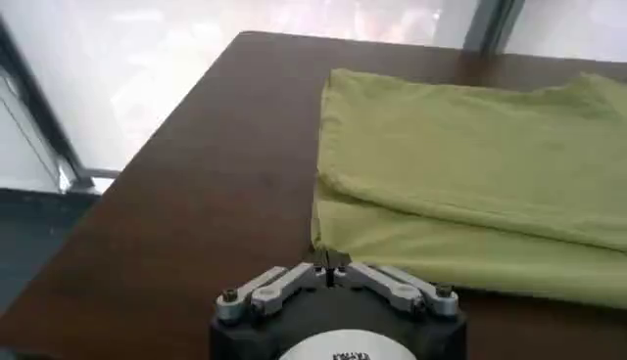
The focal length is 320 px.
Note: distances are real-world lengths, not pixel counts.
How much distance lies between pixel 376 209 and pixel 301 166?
9.2 centimetres

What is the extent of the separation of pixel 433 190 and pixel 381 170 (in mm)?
53

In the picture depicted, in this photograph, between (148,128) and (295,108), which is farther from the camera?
(148,128)

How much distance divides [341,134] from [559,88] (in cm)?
34.6

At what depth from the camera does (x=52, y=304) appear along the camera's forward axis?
20.9cm

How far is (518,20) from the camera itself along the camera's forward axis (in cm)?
74.9

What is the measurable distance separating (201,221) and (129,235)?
2.15 inches

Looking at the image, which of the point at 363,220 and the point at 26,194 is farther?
the point at 26,194

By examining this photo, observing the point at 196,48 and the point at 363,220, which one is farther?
the point at 196,48

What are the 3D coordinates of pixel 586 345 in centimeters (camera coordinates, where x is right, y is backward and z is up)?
(17.5, -20.7, -10.4)

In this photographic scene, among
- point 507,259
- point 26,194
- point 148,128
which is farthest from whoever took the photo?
point 26,194

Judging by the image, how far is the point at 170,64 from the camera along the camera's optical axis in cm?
87.4

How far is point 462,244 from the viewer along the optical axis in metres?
0.257

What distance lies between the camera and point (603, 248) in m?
0.261

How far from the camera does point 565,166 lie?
1.131 feet

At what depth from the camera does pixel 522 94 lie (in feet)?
1.496

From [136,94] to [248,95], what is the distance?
68.4 cm

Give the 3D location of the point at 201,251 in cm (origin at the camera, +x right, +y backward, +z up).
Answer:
(-8.6, -24.5, -5.1)

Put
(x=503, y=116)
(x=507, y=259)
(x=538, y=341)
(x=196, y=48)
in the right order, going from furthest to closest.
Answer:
1. (x=196, y=48)
2. (x=503, y=116)
3. (x=507, y=259)
4. (x=538, y=341)

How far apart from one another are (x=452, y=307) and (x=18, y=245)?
4.944 feet

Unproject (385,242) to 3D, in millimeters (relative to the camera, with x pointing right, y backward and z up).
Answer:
(56, -256, -46)

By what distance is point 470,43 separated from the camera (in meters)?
0.782

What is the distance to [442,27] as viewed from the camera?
0.762 metres
